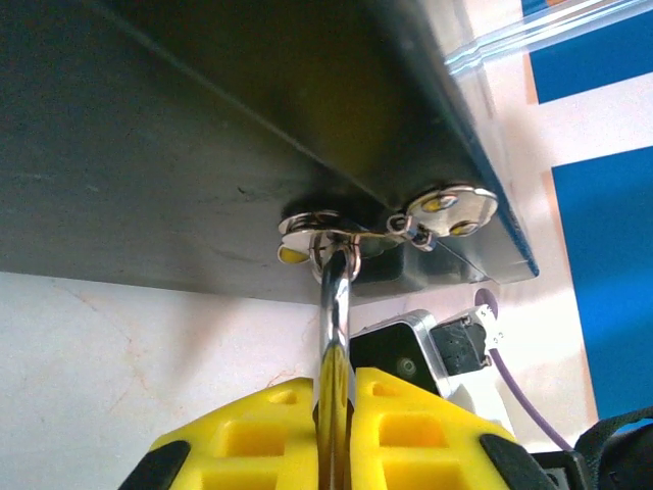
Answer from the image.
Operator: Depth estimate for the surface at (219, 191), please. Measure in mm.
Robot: Around 62 millimetres.
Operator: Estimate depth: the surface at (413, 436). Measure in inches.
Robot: The surface at (413, 436) sits about 2.8 inches away.
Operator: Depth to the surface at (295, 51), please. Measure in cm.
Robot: I'd say 3.7 centimetres.
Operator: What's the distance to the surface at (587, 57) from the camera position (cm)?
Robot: It's 62.8 centimetres away.
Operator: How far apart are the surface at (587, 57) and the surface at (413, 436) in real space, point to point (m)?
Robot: It comes to 0.759 metres.
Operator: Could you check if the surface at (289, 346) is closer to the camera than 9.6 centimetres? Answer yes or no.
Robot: No.
